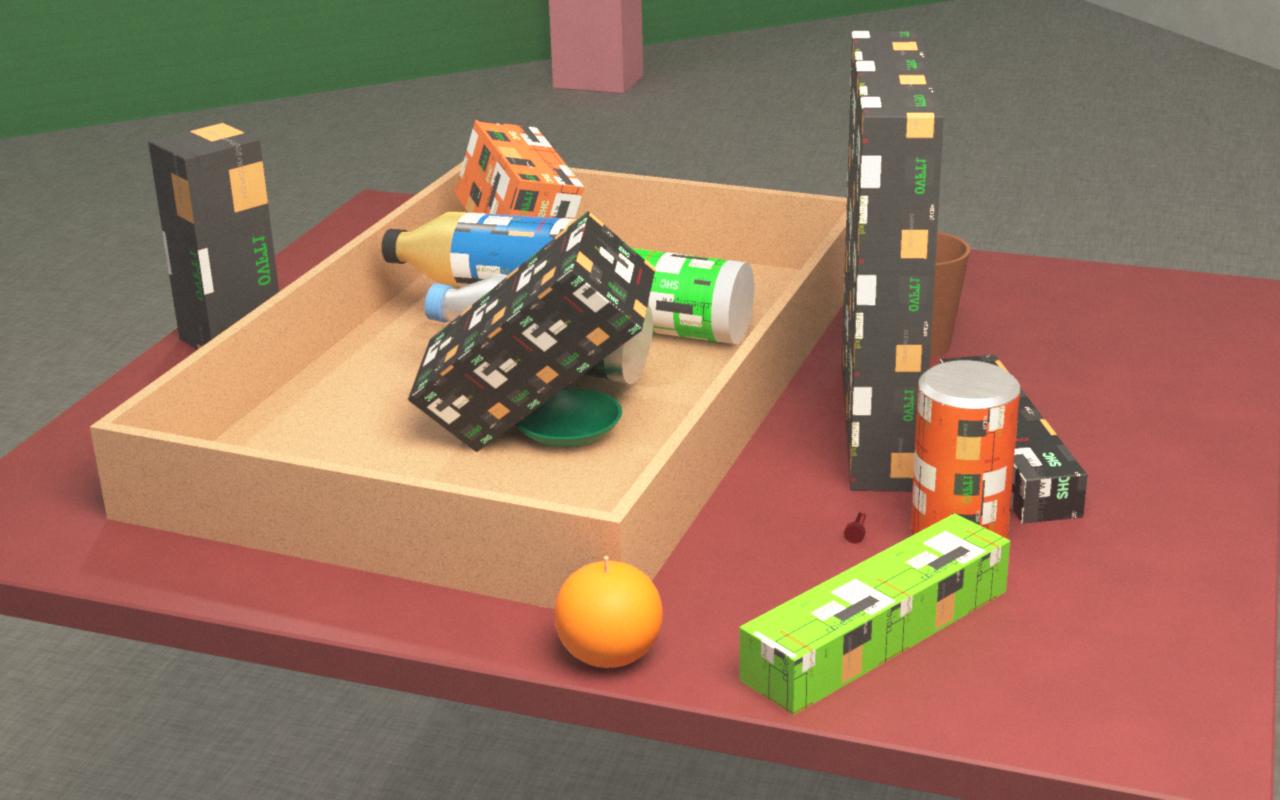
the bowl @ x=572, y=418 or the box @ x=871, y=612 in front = the box
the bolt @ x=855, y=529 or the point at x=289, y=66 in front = the bolt @ x=855, y=529
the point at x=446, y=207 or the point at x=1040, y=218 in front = the point at x=446, y=207
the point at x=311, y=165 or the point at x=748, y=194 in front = the point at x=748, y=194
